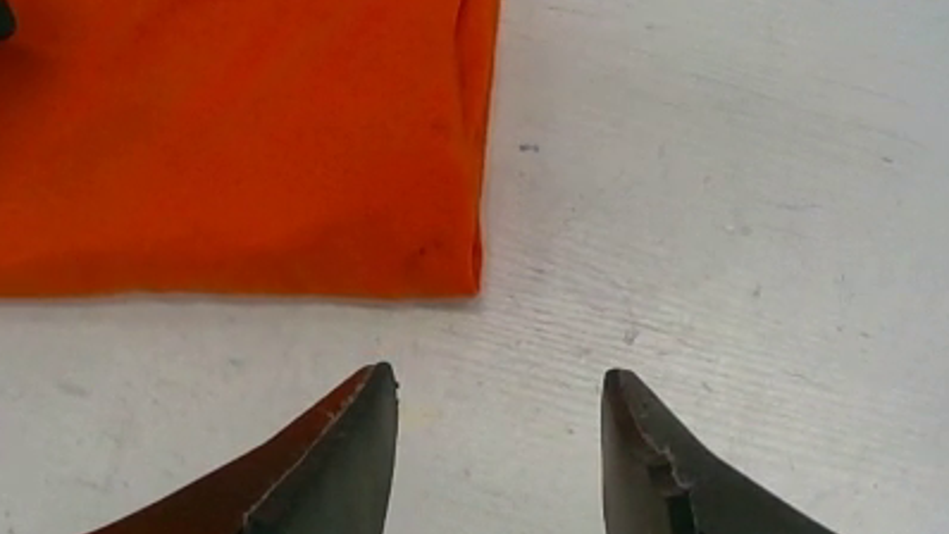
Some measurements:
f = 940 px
**Question:** Looking down the gripper's axis, how far ahead of the tips is the shirt near (x=203, y=60)? No need to be exact.
**Answer:** 0.18 m.

**Question:** Left/right offset of the shirt near (x=203, y=60) with respect to the end effector? No need to be exact.
**Answer:** 0.11 m left.

